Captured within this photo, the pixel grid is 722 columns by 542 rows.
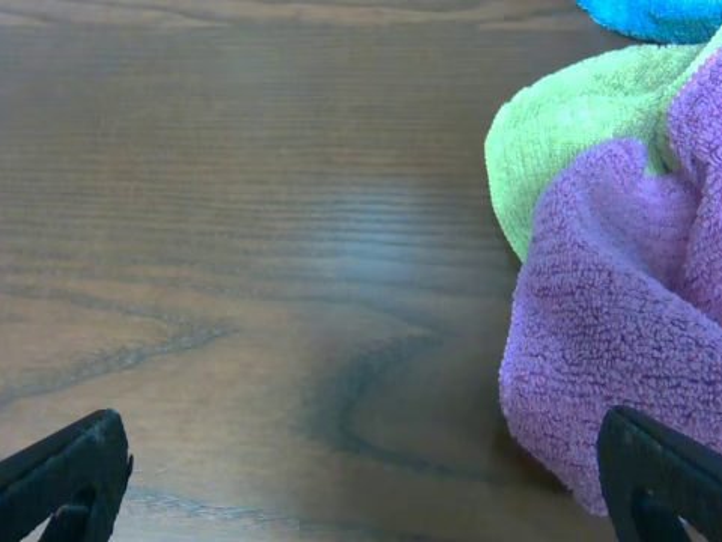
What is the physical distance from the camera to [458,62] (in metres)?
0.256

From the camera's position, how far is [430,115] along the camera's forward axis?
240 mm

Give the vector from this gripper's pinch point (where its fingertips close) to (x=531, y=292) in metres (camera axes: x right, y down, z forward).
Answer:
(0.052, -0.028, 0.051)

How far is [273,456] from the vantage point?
0.171m

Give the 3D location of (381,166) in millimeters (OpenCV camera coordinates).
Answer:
(9, -48, 226)

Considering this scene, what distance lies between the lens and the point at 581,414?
13.3cm

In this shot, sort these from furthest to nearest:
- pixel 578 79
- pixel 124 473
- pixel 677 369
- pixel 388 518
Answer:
pixel 578 79
pixel 388 518
pixel 677 369
pixel 124 473

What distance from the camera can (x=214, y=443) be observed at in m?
0.173

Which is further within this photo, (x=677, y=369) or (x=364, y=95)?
(x=364, y=95)

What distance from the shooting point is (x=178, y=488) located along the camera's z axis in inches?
6.55

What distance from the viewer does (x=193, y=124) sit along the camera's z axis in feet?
0.787

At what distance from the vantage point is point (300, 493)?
16.6 cm

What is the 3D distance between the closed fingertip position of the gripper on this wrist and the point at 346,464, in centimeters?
8.1

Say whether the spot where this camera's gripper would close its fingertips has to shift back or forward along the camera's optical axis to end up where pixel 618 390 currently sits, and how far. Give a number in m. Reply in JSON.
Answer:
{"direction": "forward", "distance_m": 0.033}

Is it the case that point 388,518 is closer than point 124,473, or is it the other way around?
point 124,473

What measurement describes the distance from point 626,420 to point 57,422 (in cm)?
18.5

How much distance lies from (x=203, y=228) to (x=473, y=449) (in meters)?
0.142

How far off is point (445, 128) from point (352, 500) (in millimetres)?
168

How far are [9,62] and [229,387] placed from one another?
22.7cm

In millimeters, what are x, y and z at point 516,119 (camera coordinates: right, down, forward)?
(65, -63, 203)

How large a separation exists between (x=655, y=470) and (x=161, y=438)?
0.156 m

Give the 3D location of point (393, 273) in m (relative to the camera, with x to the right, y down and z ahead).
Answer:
(0.013, 0.001, 0.202)

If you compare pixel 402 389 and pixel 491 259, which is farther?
pixel 491 259

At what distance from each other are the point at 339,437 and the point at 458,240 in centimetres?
9.4

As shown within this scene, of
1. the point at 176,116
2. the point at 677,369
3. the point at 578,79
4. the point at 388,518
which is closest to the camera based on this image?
the point at 677,369

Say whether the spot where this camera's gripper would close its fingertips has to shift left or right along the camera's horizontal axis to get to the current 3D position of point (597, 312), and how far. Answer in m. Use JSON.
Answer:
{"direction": "right", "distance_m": 0.066}

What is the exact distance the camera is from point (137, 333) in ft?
0.628
